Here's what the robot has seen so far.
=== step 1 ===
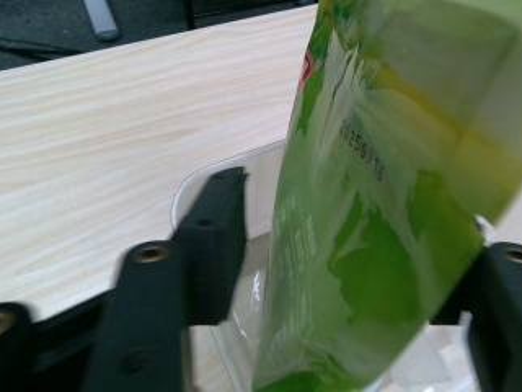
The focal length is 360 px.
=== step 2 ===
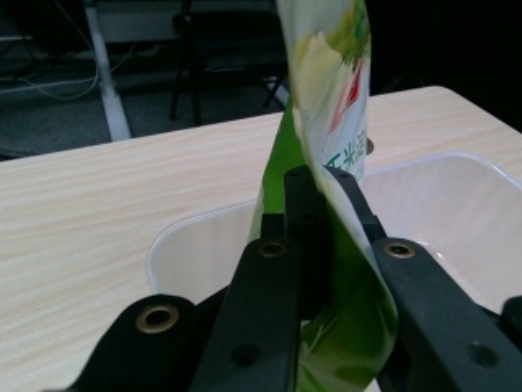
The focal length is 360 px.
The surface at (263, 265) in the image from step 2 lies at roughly 71 mm from the camera.
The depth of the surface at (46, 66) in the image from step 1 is 320 mm.
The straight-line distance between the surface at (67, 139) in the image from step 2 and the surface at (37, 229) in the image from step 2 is 1284 mm.
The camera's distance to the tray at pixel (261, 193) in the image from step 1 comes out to 211 mm.
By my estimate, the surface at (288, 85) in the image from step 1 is 331 mm from the camera.
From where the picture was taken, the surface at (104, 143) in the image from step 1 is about 286 mm away.
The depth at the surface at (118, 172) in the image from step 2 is 342 mm.
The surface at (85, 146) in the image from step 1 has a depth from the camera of 283 mm.
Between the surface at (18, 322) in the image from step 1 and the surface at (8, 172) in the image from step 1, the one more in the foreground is the surface at (18, 322) in the image from step 1.
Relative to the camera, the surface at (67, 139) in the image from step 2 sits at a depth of 1417 mm.
